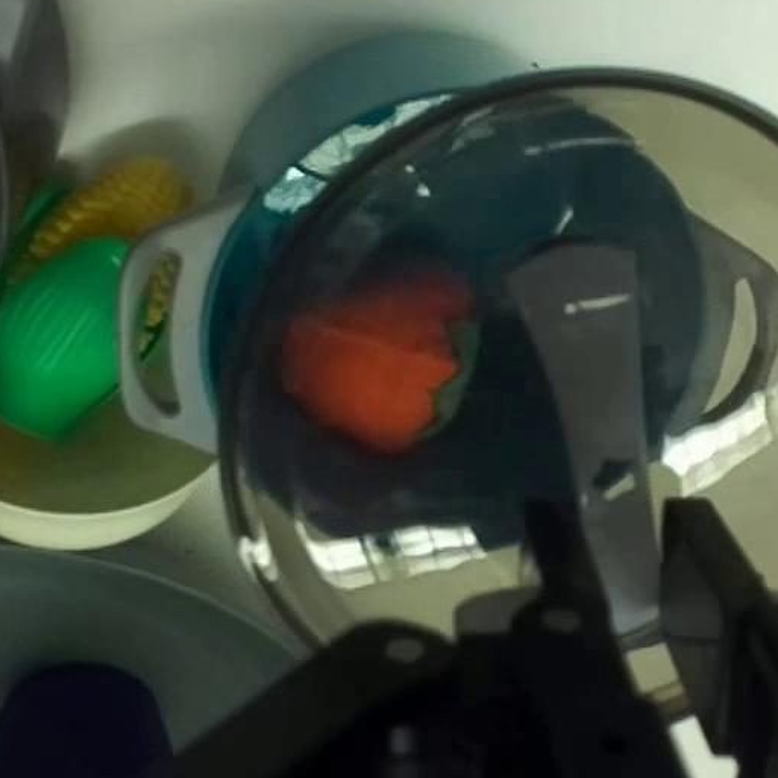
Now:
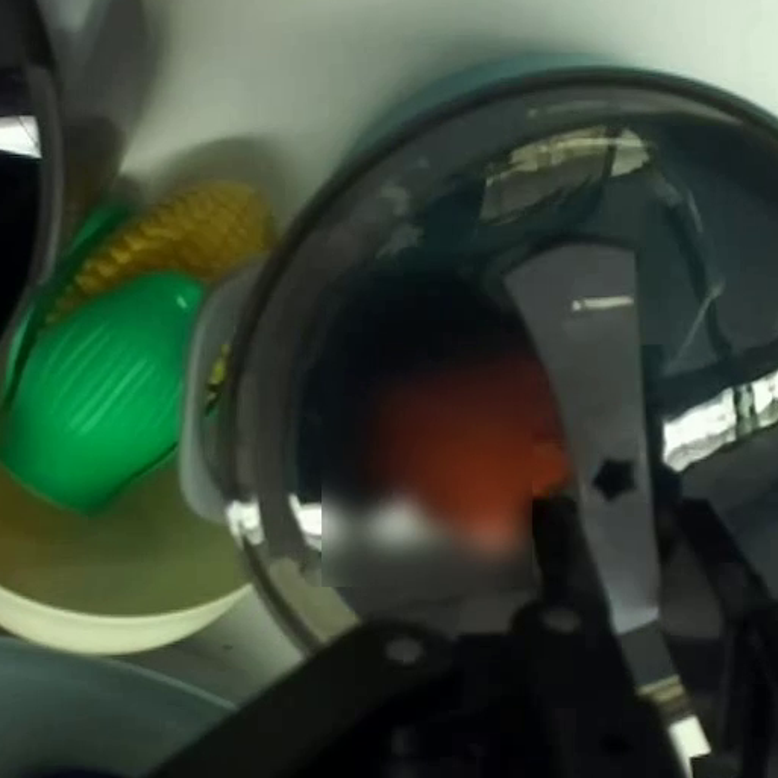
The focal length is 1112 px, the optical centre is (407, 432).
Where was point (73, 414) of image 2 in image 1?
[37, 358]
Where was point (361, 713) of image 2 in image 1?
on the gripper
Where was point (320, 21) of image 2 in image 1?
[213, 17]
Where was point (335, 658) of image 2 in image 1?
on the gripper
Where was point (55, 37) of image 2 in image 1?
out of view
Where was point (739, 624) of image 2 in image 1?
on the gripper
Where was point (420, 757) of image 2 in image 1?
on the gripper
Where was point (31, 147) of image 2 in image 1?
out of view
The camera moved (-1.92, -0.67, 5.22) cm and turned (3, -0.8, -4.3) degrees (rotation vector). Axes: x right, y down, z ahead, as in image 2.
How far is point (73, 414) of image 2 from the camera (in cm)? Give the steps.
In image 1: (37, 358)
Lens distortion: small
With the camera's turn undone = (37, 358) rotated by (-3, 0.8, 4.3) degrees = (59, 390)
Parallax in y = 390 - 414 = -24 px
Pixels from centre = 390 - 432 = -42 px
Depth = (focal length · move down - pixels from centre · move ahead) / parallax = (1112 · (-0.67) - (-42) · 5.22) / (-24) = (-745.04 - (-219.24)) / (-24) = -525.8 / (-24) = 21.9 cm
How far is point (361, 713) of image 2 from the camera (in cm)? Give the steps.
In image 1: it moves with the camera, so can't triangulate
Depth by eye ≈ 10.9 cm
